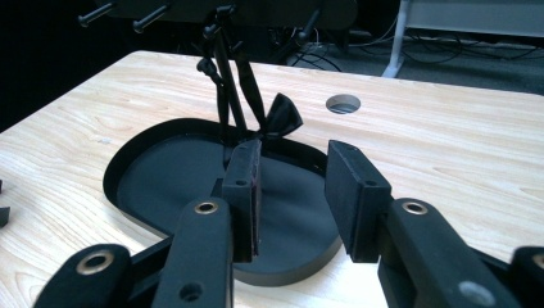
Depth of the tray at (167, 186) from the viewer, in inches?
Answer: 13.4
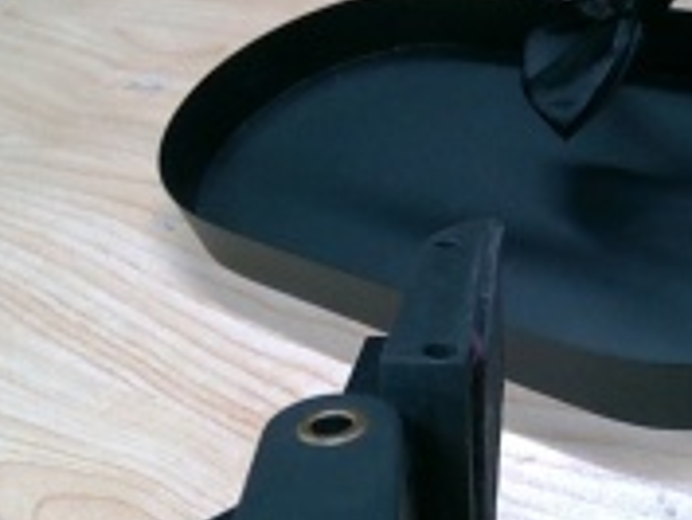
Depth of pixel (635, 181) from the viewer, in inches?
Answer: 11.2
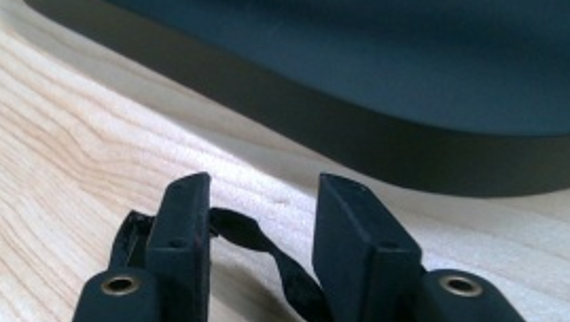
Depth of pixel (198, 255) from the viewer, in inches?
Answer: 2.9
